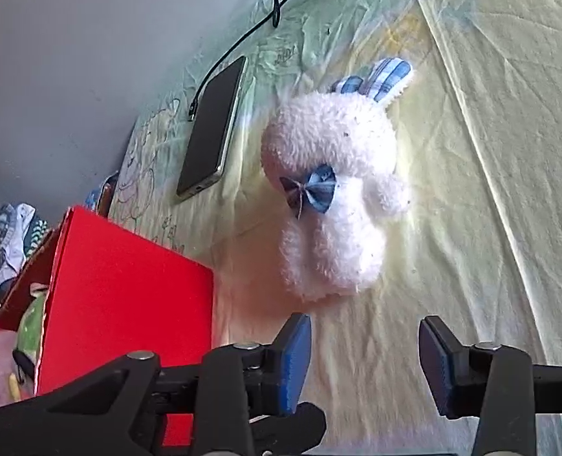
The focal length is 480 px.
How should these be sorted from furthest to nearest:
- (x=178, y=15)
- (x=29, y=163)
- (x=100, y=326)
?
(x=29, y=163) → (x=178, y=15) → (x=100, y=326)

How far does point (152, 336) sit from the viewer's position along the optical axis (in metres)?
0.319

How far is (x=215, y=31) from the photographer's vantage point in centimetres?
66.3

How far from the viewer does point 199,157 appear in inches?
19.14

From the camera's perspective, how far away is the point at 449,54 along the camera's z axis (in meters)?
0.284

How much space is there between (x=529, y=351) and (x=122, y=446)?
0.171m

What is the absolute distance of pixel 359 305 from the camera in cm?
26.1

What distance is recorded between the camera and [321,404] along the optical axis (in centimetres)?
25.2

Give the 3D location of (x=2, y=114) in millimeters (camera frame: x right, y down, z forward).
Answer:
(-545, -204, 797)

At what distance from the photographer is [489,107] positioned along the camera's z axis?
24.5 centimetres

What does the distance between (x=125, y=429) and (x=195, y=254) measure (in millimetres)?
357

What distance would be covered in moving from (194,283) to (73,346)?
4.73 inches

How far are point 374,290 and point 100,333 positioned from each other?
175mm

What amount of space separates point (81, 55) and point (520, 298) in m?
0.733

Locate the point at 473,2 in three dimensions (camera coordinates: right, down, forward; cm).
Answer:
(12.8, -15.6, 28.6)

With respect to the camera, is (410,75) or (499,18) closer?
(499,18)

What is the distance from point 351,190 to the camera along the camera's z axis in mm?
248

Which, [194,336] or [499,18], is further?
[194,336]

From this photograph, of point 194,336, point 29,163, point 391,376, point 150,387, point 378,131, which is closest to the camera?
point 150,387

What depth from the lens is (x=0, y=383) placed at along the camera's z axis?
40.3cm

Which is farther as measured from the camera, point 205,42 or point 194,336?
point 205,42

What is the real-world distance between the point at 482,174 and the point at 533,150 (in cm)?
3.0

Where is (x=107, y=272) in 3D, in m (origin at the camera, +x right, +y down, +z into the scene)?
(-0.120, 0.031, 0.315)
